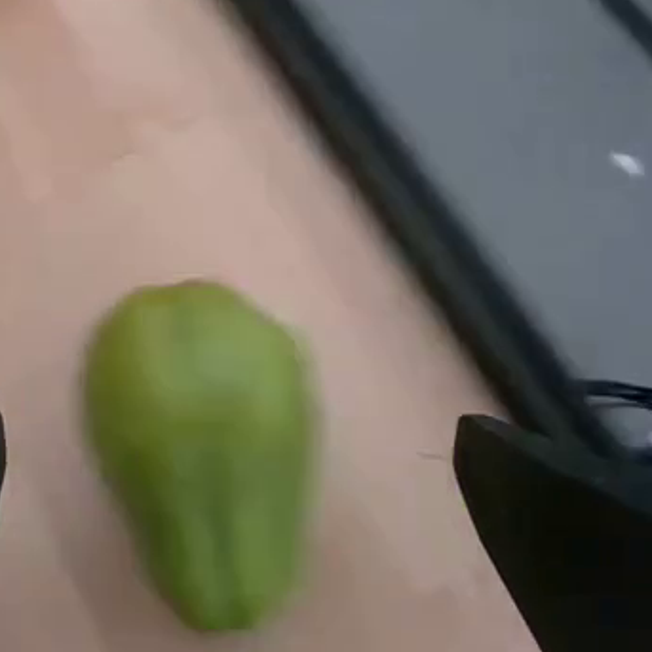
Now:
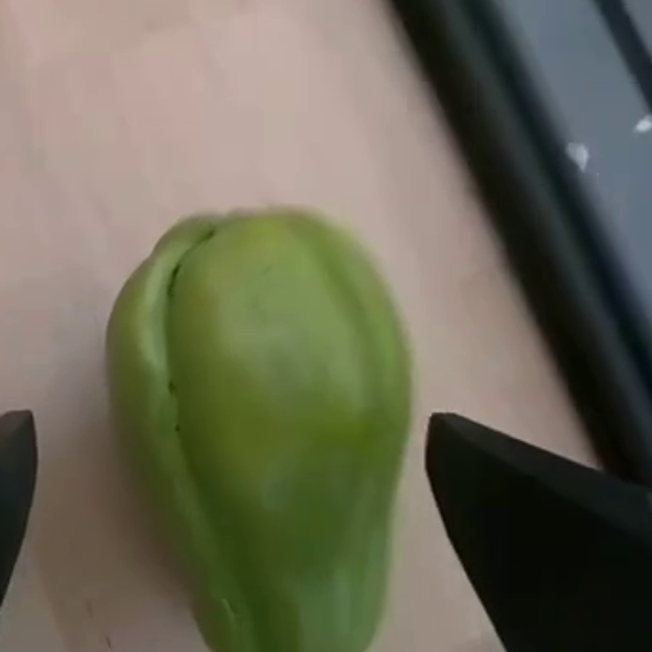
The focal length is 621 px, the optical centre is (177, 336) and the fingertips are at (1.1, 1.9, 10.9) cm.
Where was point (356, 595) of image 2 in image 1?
[269, 548]
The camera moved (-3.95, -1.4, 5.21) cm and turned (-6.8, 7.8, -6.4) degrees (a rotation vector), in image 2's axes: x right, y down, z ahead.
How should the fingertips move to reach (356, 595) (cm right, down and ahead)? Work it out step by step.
In image 1: (269, 548)
Lens distortion: small
Corrected for the turn = (269, 548) rotated by (6.8, -7.8, 6.4) degrees = (163, 471)
Shift in x = 163 − 356 = -193 px
Pixels from centre = 163 − 177 = -14 px
Depth = (focal length × move right − pixels from centre × move ahead) / shift = (621 × (-3.95) − (-14) × 5.21) / (-193) = (-2452.95 − (-72.94)) / (-193) = -2380.01 / (-193) = 12.3 cm
Right of the camera = (x − centre x) × depth / focal length = (356 − 177) × 12.3 / 621 = 3.5 cm
Down from the camera = (y − centre y) × depth / focal length = (595 − 336) × 12.3 / 621 = 5.1 cm
Offset = (right, down, depth) − fingertips = (3.5, 5.1, 12.3) − (1.1, 1.9, 10.9) = (2.4, 3.2, 1.4) cm
Would closing now pinch that exact spot? no
